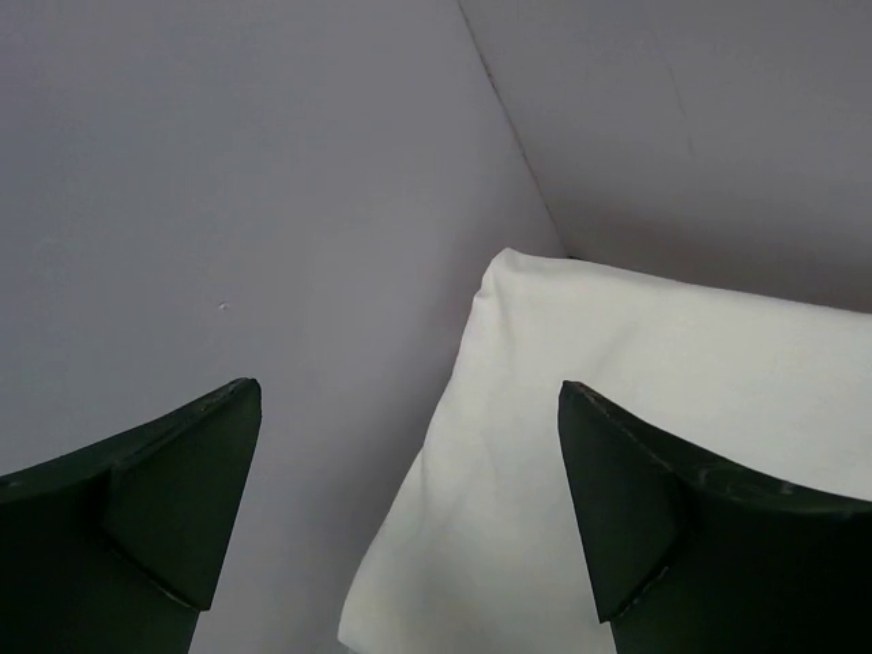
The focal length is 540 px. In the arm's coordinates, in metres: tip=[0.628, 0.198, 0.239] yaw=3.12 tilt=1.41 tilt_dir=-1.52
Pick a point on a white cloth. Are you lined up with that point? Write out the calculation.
White cloth: pixel (473, 564)
Where the gripper would land, going straight down: (523, 492)
Gap right in the picture ≈ -0.027 m
Gap up in the picture ≈ -0.031 m
Picture right, in the arm's axes = (cos(yaw), sin(yaw)) = (cos(3.12), sin(3.12)) = (-1.000, 0.022)
Picture up, in the arm's axes = (-sin(yaw), cos(yaw)) = (-0.022, -1.000)
Move = gap right × picture right + gap up × picture up = -0.027 × (-1.000, 0.022) + (-0.031) × (-0.022, -1.000) = (0.028, 0.030) m
New position = tip + move = (0.628, 0.198) + (0.028, 0.030) = (0.656, 0.228) m
Length of the move = √(0.028² + 0.030²) = 0.041 m
Lined up (within 0.02 m)? 0.041 ≥ 0.02, so no
